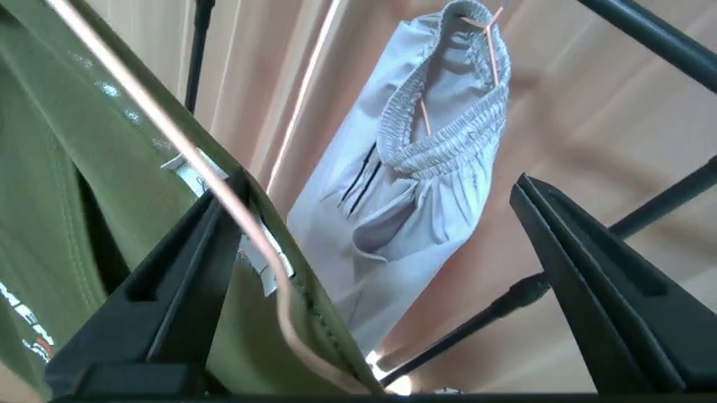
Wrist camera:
At what distance from the camera does the surface at x=632, y=61 appear?
48.7 cm from the camera.
Estimate the distance between the camera and the surface at x=574, y=46.
Its depth is about 51.6 cm.
camera to the surface at x=542, y=149 distance pls
The camera is 60.8 cm from the surface at x=542, y=149.
ok so the surface at x=654, y=33 and the surface at x=616, y=196, which one is further away from the camera in this shot
The surface at x=616, y=196, it's more distant.
